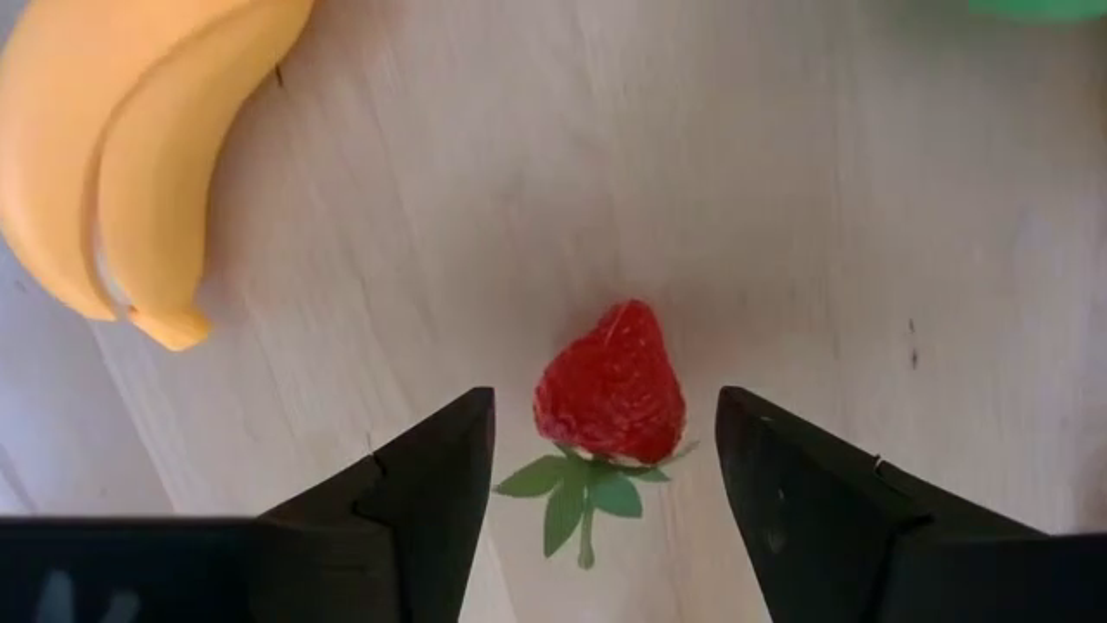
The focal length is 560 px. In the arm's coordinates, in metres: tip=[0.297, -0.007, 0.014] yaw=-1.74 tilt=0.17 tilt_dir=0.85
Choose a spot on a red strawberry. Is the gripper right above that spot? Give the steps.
Red strawberry: at (609, 385)
Where the gripper would land: (610, 414)
Gap right in the image ~ -0.001 m
Gap up in the image ~ 0.009 m
Image right, in the arm's axes = (cos(yaw), sin(yaw)) = (cos(-1.74), sin(-1.74)) = (-0.168, -0.986)
Image up, in the arm's axes = (-sin(yaw), cos(yaw)) = (0.986, -0.168)
Move = gap right * image right + gap up * image up = -0.001 * (-0.168, -0.986) + 0.009 * (0.986, -0.168) = (0.009, -0.001) m
New position = tip + move = (0.297, -0.007) + (0.009, -0.001) = (0.306, -0.008) m
Length of the move = sqrt(0.009**2 + (-0.001)**2) = 0.009 m
Lined up (within 0.02 m)? 0.009 < 0.02, so yes
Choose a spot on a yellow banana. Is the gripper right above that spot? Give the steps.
Yellow banana: at (121, 156)
Where the gripper would land: (610, 414)
Gap right in the image ~ -0.088 m
Gap up in the image ~ 0.050 m
Image right, in the arm's axes = (cos(yaw), sin(yaw)) = (cos(-1.74), sin(-1.74)) = (-0.168, -0.986)
Image up, in the arm's axes = (-sin(yaw), cos(yaw)) = (0.986, -0.168)
Move = gap right * image right + gap up * image up = -0.088 * (-0.168, -0.986) + 0.050 * (0.986, -0.168) = (0.064, 0.078) m
New position = tip + move = (0.297, -0.007) + (0.064, 0.078) = (0.361, 0.071) m
Length of the move = sqrt(0.064**2 + 0.078**2) = 0.101 m
Lined up (within 0.02 m)? 0.101 >= 0.02, so no
